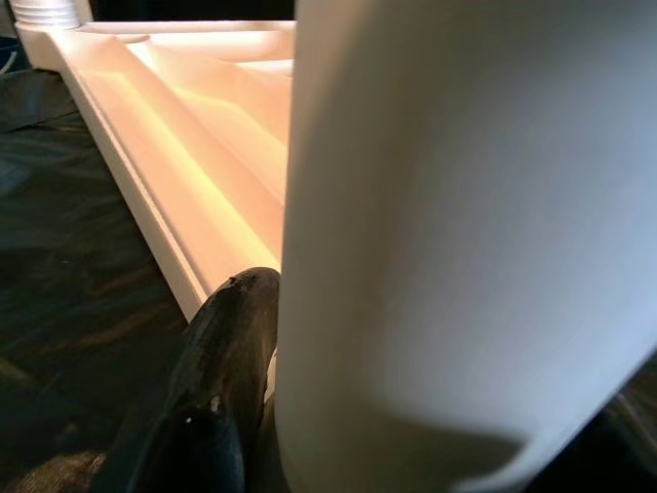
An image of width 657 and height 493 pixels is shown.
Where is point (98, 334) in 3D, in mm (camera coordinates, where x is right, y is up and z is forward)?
(-90, -37, 161)

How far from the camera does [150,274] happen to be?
0.604 ft

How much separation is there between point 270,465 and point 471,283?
0.04 m

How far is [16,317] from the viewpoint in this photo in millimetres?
150

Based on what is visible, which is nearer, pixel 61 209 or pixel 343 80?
pixel 343 80

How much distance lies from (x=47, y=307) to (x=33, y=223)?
5.2 centimetres

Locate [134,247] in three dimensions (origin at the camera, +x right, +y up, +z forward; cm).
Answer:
(-9.3, -0.3, 19.7)

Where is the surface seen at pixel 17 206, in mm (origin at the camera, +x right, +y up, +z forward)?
(-152, 16, 201)

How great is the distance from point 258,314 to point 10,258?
0.16 meters

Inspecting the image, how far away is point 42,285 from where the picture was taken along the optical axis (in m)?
0.17

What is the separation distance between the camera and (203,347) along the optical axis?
0.06m

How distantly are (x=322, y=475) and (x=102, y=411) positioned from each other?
0.323ft

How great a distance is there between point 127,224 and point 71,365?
2.91 inches

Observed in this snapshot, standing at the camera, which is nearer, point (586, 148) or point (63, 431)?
point (586, 148)

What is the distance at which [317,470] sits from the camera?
6.2cm

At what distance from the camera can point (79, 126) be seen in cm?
27.4

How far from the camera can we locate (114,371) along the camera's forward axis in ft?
0.47

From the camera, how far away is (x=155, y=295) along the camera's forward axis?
0.17m

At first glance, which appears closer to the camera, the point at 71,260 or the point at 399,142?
the point at 399,142

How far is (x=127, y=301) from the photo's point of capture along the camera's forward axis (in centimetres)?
17.5

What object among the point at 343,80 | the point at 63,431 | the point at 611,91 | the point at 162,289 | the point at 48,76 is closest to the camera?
the point at 611,91

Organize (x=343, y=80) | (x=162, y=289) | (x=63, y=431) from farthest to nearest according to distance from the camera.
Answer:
(x=162, y=289) → (x=63, y=431) → (x=343, y=80)

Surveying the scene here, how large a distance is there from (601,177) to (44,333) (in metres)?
0.18
